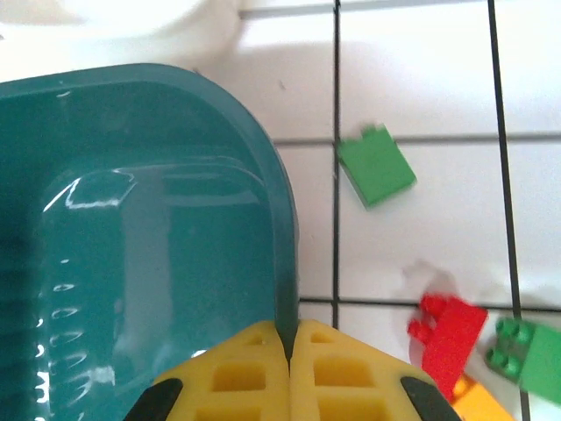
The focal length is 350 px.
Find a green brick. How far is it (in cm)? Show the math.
Position in the image: (377, 164)
Endpoints: (359, 137), (392, 195)
Size in the image = √((392 - 359)² + (195 - 137)²) = 67 px
Physical size ≈ 4.0 cm
Distance from the camera = focal length × physical size / size in the image = 350 × 4.0 / 67 = 20.9 cm
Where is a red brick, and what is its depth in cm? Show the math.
Position in the image: (447, 329)
Endpoints: (406, 328), (470, 355)
Size in the image = √((470 - 406)² + (355 - 328)²) = 69 px
Physical size ≈ 3.4 cm
Distance from the camera = focal length × physical size / size in the image = 350 × 3.4 / 69 = 17.2 cm
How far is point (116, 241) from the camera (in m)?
0.169
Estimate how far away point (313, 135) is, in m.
0.227
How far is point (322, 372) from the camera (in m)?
0.070
